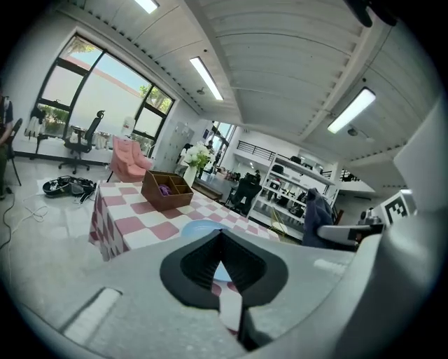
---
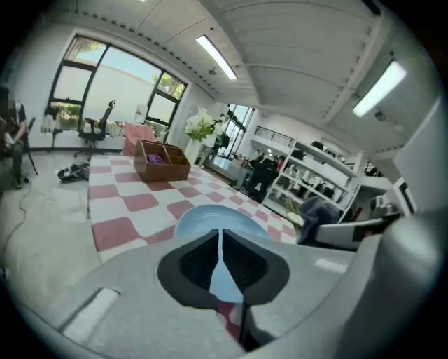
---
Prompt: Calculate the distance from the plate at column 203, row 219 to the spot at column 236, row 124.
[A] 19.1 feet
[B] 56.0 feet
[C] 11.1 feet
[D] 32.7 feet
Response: A

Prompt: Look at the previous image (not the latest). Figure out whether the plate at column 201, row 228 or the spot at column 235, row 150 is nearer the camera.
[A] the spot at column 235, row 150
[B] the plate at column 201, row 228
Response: B

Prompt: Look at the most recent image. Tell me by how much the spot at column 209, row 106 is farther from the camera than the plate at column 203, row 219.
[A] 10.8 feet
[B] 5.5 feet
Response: A

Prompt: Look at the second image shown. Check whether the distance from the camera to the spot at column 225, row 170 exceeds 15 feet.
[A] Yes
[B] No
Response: B

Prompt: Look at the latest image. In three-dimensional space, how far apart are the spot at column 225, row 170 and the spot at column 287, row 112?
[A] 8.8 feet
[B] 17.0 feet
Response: A

